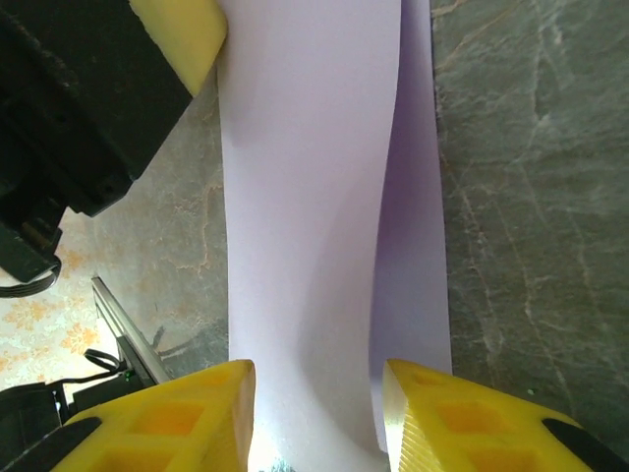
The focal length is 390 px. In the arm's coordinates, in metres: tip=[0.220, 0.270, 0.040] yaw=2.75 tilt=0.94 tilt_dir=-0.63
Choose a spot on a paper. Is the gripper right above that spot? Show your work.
Paper: at (305, 197)
Where the gripper would land: (392, 343)
Offset right in the image ≈ -0.039 m
Offset up in the image ≈ 0.037 m
Image right, in the arm's axes = (cos(yaw), sin(yaw)) = (cos(2.75), sin(2.75)) = (-0.924, 0.382)
Image up, in the arm's axes = (-sin(yaw), cos(yaw)) = (-0.382, -0.924)
Move = offset right × image right + offset up × image up = -0.039 × (-0.924, 0.382) + 0.037 × (-0.382, -0.924) = (0.022, -0.049) m
Target = tip + move = (0.220, 0.270) + (0.022, -0.049) = (0.242, 0.221) m
Length of the move = √(0.022² + (-0.049)²) = 0.054 m
Lined up (within 0.02 m)? 0.054 ≥ 0.02, so no
